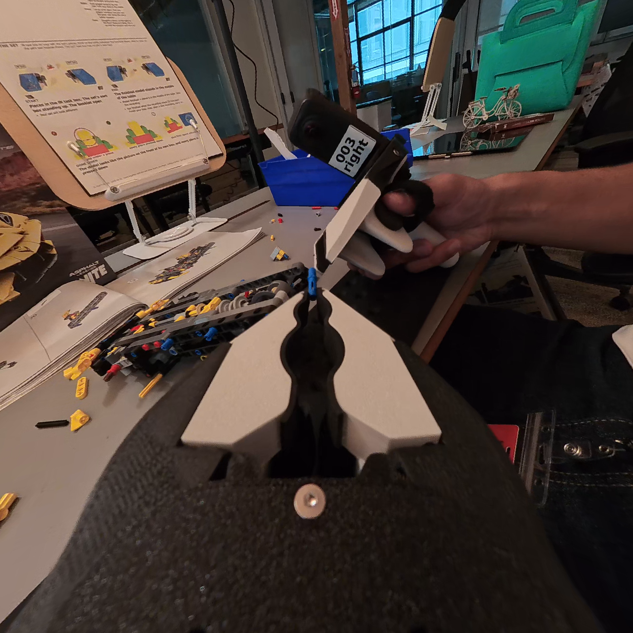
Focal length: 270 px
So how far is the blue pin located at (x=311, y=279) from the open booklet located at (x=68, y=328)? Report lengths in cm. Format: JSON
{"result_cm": 39.1}
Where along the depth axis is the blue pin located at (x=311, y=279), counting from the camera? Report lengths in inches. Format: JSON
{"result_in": 6.1}
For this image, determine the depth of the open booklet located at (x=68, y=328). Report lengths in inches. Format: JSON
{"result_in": 14.1}
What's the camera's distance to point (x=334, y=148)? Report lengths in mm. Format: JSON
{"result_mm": 254}
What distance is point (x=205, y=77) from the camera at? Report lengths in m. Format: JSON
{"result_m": 3.785}
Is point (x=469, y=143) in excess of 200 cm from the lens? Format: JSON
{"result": false}
